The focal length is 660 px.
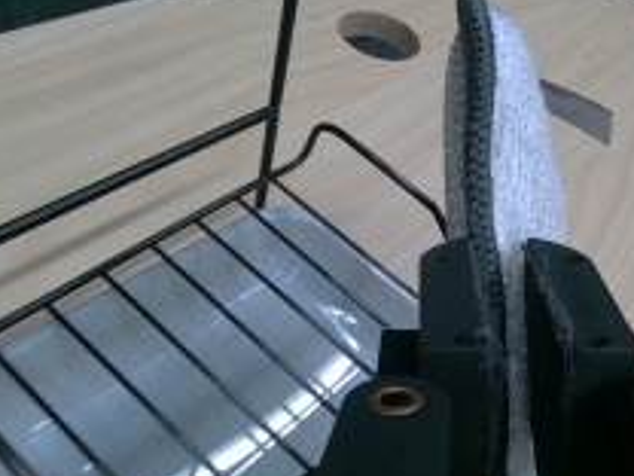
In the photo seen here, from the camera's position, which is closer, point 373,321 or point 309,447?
point 309,447

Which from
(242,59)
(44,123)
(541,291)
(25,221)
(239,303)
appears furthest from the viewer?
(242,59)

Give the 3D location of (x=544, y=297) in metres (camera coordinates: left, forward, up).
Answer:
(-0.031, 0.088, -0.008)

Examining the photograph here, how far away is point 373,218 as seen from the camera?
29.5 centimetres

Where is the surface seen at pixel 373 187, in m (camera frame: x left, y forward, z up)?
(-0.027, 0.309, 0.023)

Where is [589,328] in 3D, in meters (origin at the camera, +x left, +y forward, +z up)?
(-0.034, 0.077, -0.011)

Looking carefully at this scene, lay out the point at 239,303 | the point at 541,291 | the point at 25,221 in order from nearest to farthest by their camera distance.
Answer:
the point at 541,291, the point at 25,221, the point at 239,303

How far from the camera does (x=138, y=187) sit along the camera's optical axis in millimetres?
286

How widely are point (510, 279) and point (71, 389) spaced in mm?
143

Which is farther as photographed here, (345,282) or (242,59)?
(242,59)

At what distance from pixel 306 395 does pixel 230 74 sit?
187mm

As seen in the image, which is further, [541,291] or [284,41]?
[284,41]

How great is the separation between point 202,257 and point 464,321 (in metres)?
0.165

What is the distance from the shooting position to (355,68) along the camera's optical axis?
36.8 centimetres

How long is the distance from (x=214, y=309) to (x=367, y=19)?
0.253 m

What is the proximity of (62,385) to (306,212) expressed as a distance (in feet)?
0.338

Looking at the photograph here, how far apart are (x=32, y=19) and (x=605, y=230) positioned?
1.494 metres

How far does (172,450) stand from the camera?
0.204m

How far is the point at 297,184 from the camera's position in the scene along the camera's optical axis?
0.302m

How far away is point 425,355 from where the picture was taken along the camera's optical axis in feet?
0.258

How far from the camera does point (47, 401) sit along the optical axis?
198mm

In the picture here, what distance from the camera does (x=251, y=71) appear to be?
1.148 ft

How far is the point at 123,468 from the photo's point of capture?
19.7cm
